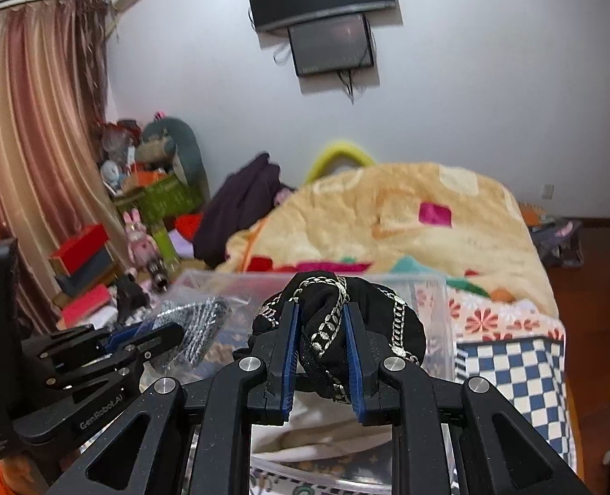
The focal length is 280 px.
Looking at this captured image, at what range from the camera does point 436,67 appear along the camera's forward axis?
104.9 cm

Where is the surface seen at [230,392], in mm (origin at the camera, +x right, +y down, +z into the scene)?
(-20, 38, 65)

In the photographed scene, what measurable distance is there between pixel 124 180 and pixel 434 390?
1827mm

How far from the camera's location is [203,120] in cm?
154.6

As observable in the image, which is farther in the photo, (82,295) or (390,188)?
(82,295)

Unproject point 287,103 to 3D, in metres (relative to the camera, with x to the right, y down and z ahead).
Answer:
(-0.105, -0.790, 1.378)

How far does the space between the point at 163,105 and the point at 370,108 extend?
4.471ft

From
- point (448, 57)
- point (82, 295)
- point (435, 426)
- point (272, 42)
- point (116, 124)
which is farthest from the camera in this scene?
point (116, 124)

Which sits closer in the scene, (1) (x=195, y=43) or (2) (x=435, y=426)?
(2) (x=435, y=426)

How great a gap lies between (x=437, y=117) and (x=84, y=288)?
1820mm

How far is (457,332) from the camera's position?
0.880 ft

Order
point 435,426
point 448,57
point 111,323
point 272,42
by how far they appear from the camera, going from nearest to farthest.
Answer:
point 435,426 → point 111,323 → point 448,57 → point 272,42

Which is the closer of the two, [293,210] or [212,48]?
[293,210]

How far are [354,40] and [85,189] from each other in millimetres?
1784

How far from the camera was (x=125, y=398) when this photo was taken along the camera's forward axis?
103mm

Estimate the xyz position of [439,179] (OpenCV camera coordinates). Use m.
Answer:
(0.355, -0.182, 0.662)

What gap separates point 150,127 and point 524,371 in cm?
209.3

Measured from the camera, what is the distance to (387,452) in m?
0.156

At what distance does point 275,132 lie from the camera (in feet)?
4.892

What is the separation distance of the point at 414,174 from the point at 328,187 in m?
0.246

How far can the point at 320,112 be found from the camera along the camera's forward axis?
4.477 feet

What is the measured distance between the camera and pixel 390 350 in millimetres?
84

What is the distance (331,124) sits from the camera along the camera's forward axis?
1385mm
